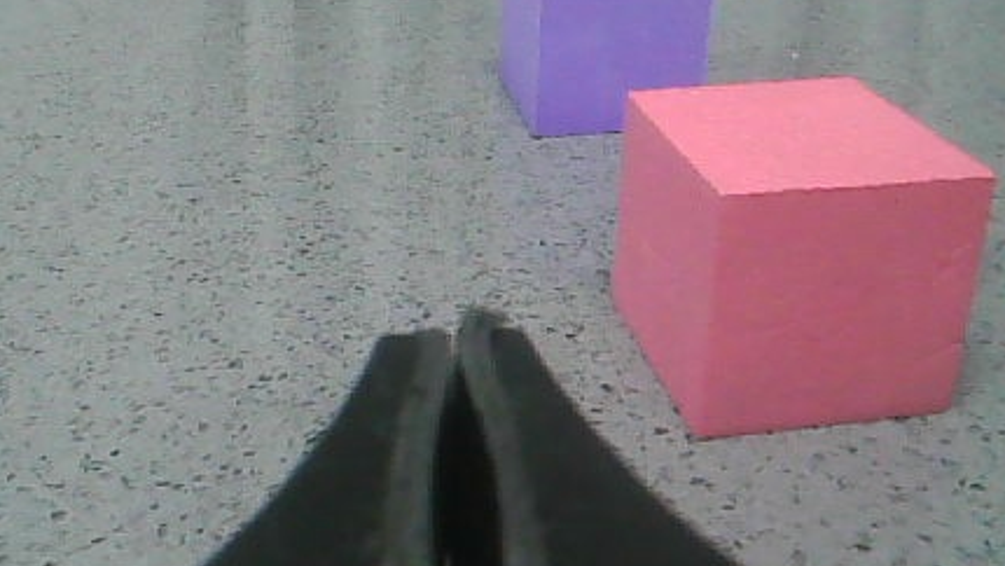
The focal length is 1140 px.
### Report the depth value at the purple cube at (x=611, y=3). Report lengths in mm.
About 386 mm

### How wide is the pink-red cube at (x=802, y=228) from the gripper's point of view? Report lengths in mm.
About 84 mm

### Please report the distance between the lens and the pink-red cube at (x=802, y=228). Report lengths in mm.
About 232 mm

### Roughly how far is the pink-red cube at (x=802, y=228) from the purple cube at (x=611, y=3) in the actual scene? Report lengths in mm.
About 167 mm

